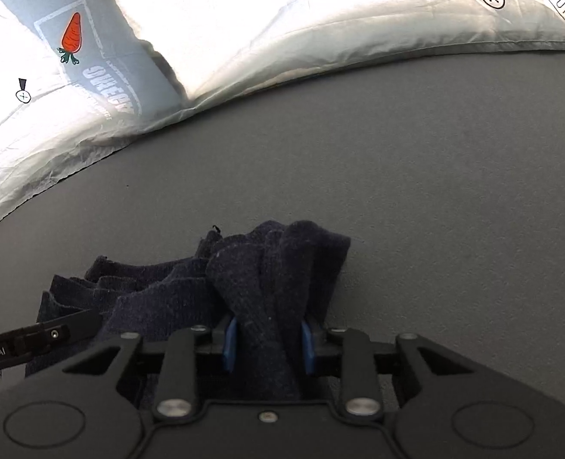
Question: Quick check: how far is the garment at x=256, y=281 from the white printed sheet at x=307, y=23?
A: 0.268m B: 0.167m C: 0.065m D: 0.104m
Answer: A

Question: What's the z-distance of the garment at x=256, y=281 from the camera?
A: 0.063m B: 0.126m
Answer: B

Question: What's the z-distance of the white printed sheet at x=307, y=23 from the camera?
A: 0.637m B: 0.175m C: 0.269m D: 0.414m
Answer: C

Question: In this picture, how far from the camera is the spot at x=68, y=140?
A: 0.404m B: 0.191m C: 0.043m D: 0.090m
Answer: A

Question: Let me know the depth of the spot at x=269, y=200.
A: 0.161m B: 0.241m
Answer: B

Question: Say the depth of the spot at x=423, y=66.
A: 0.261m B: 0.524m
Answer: A

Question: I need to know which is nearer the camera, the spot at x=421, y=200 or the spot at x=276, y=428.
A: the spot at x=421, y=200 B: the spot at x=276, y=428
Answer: B

